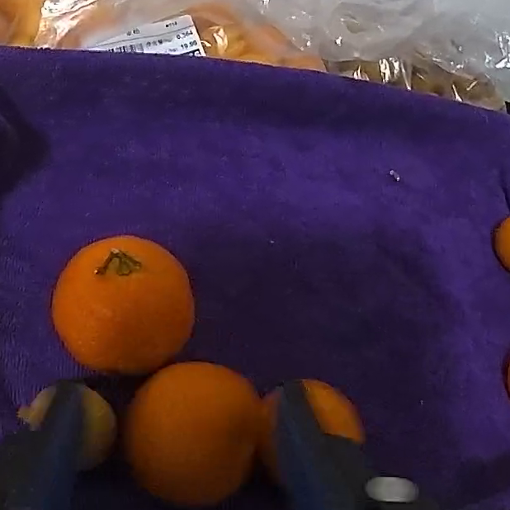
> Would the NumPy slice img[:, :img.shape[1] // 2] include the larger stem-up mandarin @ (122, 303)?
Yes
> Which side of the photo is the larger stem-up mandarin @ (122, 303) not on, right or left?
Right
